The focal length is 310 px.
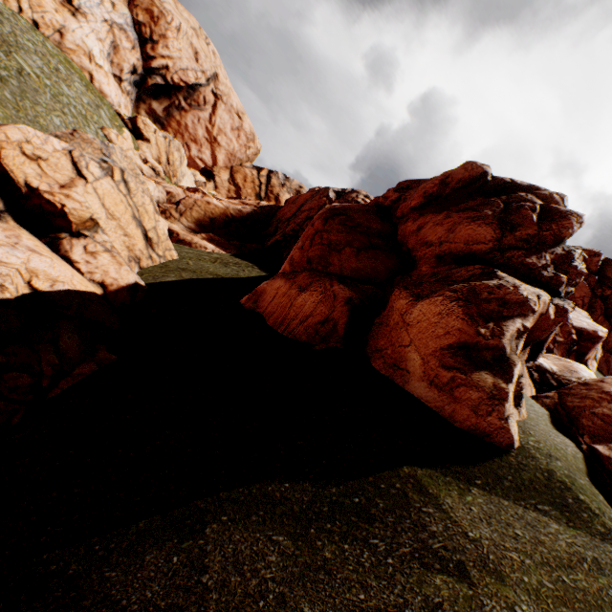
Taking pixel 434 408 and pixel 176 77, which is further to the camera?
pixel 176 77

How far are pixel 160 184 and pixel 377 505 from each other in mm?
37722

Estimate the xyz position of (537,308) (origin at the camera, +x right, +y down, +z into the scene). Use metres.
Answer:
(5.54, 0.06, 7.31)

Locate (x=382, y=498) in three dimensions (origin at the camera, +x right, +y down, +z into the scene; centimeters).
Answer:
(103, 260, 414)

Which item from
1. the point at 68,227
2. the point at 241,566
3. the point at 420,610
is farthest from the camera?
the point at 68,227

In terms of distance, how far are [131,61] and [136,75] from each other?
151cm

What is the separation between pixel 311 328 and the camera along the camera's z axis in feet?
36.3

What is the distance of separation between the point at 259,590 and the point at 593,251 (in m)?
52.1

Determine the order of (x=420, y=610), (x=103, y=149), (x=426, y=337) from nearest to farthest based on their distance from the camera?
(x=420, y=610)
(x=426, y=337)
(x=103, y=149)

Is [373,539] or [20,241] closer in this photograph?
[373,539]

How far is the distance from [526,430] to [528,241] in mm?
5199

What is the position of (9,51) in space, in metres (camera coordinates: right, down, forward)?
(-24.17, -20.74, 24.91)

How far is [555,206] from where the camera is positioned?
8695mm

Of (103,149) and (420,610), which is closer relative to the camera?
(420,610)

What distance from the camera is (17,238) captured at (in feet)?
41.7

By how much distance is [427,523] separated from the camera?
3662 mm

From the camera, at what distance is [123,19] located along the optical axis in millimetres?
40281

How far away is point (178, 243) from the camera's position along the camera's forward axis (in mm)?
26828

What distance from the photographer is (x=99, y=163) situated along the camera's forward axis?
56.5 ft

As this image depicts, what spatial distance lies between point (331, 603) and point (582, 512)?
3.62 metres

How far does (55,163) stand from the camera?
15.1 meters

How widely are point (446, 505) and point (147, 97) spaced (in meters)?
62.0

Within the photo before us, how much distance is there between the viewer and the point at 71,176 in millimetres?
15594
